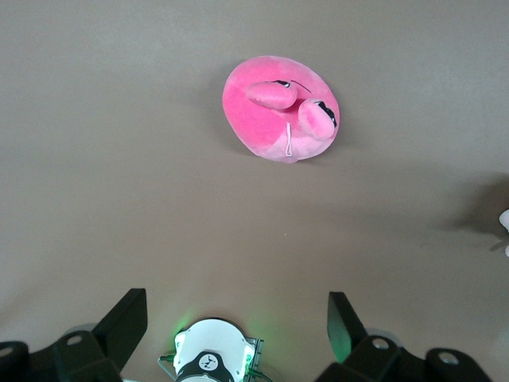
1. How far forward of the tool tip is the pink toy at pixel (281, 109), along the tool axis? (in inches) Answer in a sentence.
The forward distance from the fingertips along the tool axis to the pink toy at pixel (281, 109) is 10.1 inches.
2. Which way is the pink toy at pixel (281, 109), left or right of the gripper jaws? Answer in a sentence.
The pink toy at pixel (281, 109) is positioned to the gripper's right.
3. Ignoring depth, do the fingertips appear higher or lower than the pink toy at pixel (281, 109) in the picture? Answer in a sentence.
In the picture, the fingertips appear lower than the pink toy at pixel (281, 109).
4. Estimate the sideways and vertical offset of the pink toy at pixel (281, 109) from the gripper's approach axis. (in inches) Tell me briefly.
Shift 1.7 inches to the right and 6.0 inches up.
